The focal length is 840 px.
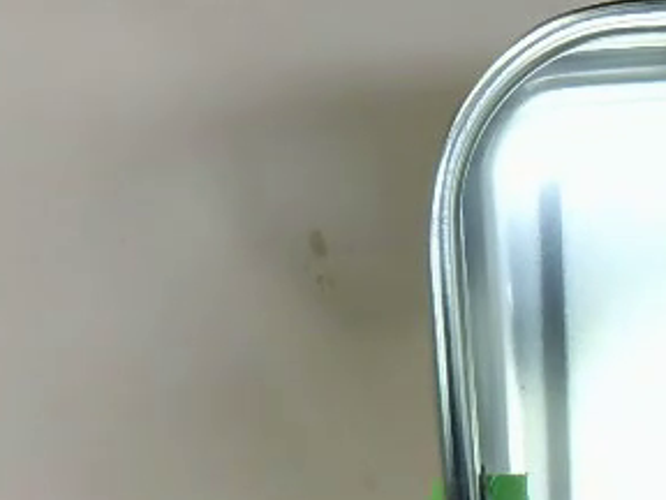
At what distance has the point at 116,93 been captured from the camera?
30.4cm

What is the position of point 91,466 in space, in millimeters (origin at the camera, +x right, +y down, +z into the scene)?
(-95, 82, 309)

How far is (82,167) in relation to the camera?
1.001ft

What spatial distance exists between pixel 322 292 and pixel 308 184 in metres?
0.04

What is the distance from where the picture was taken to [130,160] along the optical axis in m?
0.30

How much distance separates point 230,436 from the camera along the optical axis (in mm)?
308

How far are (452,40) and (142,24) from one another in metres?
0.12

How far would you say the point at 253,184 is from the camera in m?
0.30

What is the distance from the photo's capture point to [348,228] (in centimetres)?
30.4

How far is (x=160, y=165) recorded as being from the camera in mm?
305

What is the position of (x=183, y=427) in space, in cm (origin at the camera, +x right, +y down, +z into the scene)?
(-5.7, 6.5, 30.8)

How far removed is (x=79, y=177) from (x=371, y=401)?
0.450ft

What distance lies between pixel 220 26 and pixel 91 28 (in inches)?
1.97

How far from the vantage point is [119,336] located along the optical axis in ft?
1.01

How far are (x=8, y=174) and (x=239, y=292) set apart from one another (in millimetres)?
101

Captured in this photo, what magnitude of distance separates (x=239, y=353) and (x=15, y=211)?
10.2 centimetres

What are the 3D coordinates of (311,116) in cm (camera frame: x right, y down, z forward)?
(-0.9, -4.8, 30.3)

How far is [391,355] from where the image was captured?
0.31 meters
